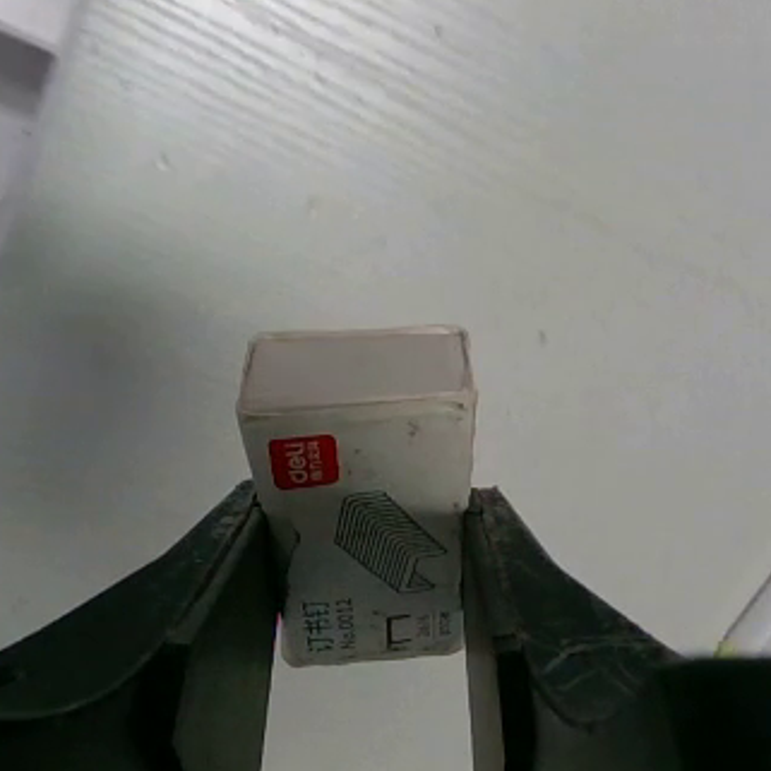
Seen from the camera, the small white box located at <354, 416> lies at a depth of 12.3 cm.
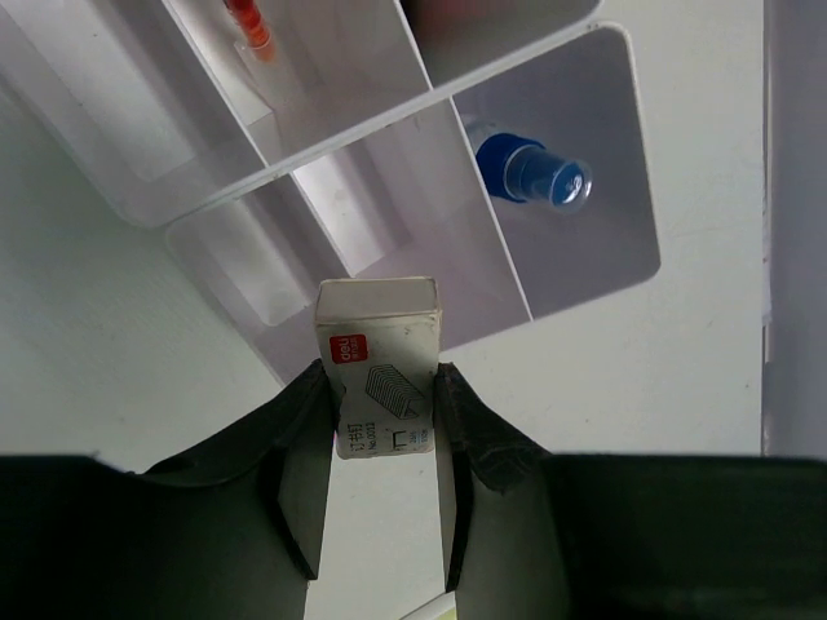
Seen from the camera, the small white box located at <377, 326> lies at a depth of 11.9 cm.
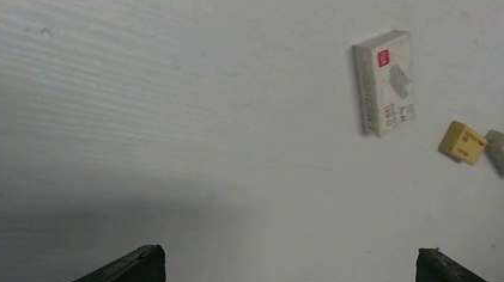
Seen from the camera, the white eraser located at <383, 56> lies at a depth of 26.1 cm.
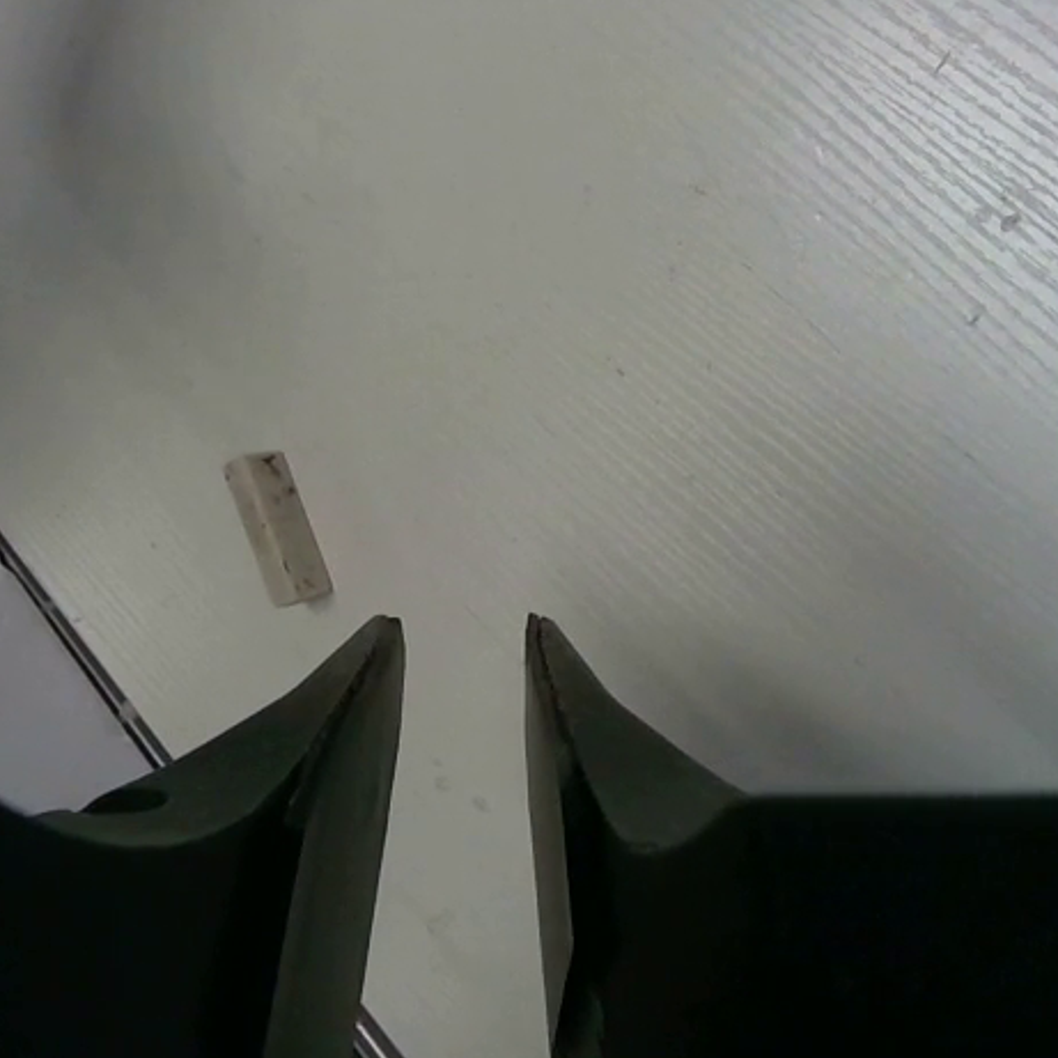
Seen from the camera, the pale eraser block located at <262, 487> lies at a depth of 31.2 cm.
